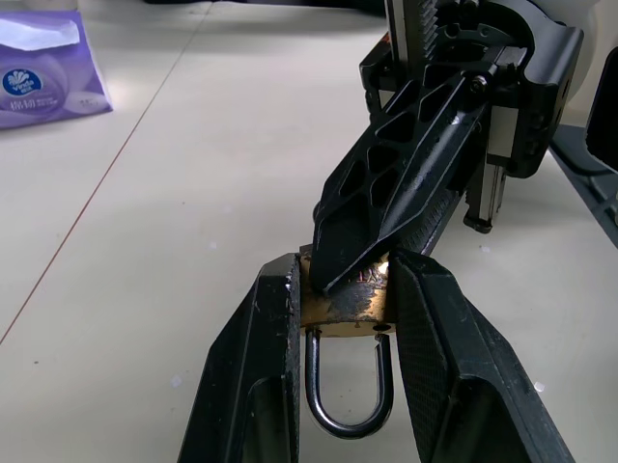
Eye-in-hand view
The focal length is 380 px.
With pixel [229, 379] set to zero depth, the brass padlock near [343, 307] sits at 2.7cm.
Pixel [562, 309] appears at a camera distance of 21.9cm.
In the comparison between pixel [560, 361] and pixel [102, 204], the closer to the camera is pixel [560, 361].
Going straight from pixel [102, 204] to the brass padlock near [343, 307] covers 24.7cm.
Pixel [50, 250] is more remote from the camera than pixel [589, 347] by 4.0cm.
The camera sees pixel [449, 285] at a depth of 7.4cm.
